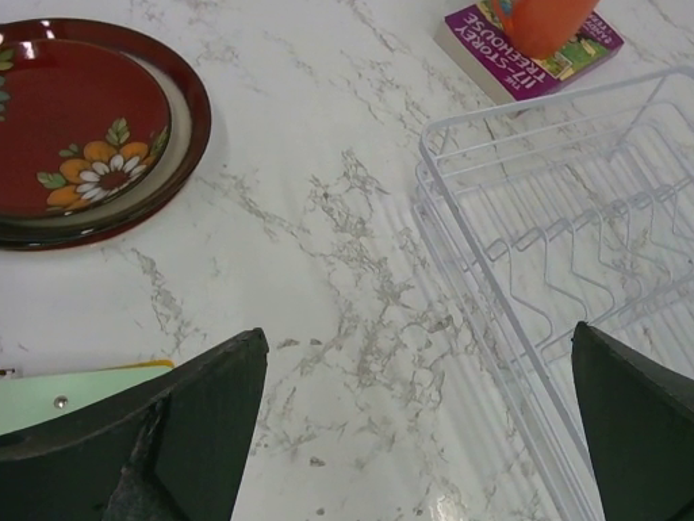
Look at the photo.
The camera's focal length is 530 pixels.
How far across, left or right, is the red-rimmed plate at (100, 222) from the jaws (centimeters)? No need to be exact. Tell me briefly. 21cm to the left.
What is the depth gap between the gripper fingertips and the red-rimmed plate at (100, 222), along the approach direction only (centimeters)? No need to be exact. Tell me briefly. Roughly 17cm ahead of the tips.
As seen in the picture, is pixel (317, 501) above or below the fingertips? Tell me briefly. Pixel (317, 501) appears below the fingertips in the picture.
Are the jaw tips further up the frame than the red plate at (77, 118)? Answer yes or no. No.
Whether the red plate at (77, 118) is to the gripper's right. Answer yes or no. no
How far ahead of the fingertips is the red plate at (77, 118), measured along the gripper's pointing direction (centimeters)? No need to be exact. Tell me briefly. 25cm or so.
